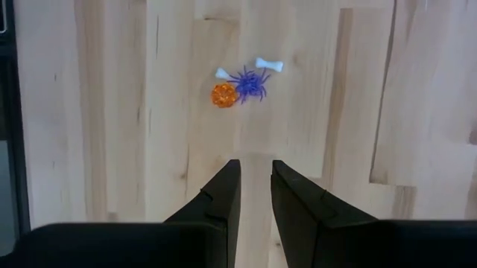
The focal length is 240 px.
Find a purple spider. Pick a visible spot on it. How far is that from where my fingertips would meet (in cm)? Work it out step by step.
Where the fingertips would meet: pixel (260, 174), depth ≈ 10.9 cm
Purple spider: pixel (250, 81), depth ≈ 22.4 cm
Ahead = object depth − fingertip depth = 22.4 − 10.9 = 11.5 cm
Right of the fingertips ≈ 0.2 cm
Down from the fingertips ≈ -6.6 cm
Total distance = √(ahead² + right² + down²) = √(11.5² + 0.2² + (-6.6)²) = 13.3 cm
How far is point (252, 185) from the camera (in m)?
0.239
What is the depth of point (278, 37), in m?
0.216
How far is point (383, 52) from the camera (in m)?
0.208
